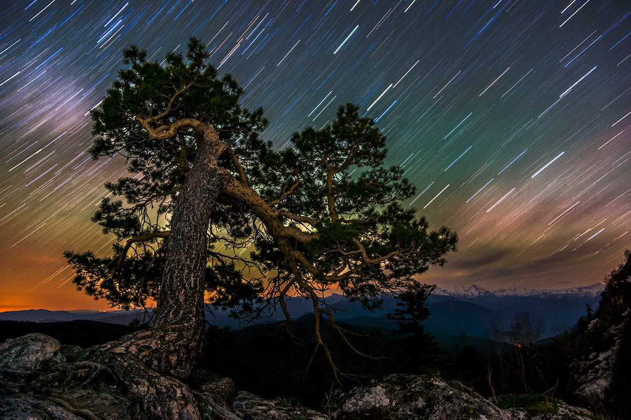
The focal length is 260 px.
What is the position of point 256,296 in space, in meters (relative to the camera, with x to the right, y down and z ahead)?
(-1.86, 2.74, 8.08)

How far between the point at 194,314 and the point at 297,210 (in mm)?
4616

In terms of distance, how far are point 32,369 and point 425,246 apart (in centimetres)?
612

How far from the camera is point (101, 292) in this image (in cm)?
709

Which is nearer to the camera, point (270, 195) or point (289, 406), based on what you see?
point (289, 406)

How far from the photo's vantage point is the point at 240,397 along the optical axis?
13.9 feet

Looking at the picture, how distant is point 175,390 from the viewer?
9.20 feet

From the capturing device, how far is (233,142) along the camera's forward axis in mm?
7984

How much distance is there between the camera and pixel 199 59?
779 cm

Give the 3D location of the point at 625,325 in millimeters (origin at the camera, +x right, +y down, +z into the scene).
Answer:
(9124, 3413, 7543)

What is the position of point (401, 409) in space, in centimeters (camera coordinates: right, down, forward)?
(134, 310, 397)

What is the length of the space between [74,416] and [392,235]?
520 cm

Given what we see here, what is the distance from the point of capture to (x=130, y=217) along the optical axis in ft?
23.2

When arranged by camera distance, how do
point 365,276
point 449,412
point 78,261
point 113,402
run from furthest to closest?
point 78,261 > point 365,276 > point 449,412 > point 113,402

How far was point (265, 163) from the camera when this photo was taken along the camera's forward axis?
821 cm

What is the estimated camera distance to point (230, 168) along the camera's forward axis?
844cm

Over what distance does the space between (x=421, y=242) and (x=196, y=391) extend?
468cm

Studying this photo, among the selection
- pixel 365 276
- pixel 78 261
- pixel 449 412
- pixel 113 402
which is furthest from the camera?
pixel 78 261

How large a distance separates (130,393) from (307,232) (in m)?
4.38

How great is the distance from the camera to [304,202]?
8195mm

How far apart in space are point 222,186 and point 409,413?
5550 mm

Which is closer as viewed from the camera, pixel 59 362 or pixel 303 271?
pixel 59 362
